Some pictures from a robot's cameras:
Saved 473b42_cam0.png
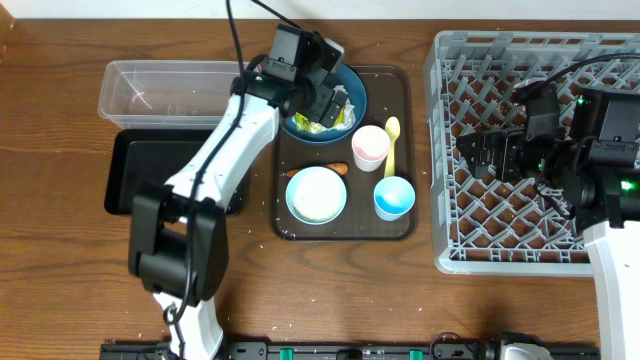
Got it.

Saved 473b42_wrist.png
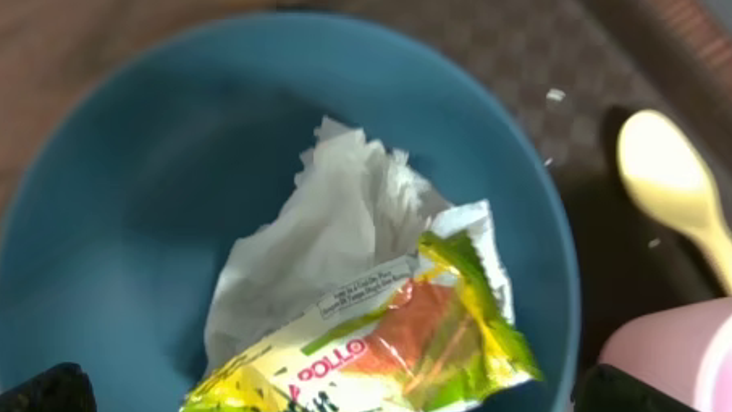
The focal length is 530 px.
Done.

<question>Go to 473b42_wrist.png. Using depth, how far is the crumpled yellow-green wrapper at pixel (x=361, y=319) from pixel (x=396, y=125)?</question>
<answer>8.9 cm</answer>
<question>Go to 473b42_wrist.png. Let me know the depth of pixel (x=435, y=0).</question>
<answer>25.3 cm</answer>
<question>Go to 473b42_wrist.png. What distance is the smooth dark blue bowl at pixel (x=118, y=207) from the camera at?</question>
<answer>20.9 cm</answer>
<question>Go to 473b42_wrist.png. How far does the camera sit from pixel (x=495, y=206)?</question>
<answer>21.0 cm</answer>
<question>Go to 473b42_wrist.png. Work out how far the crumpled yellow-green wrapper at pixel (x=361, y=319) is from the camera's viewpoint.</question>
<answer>16.8 cm</answer>
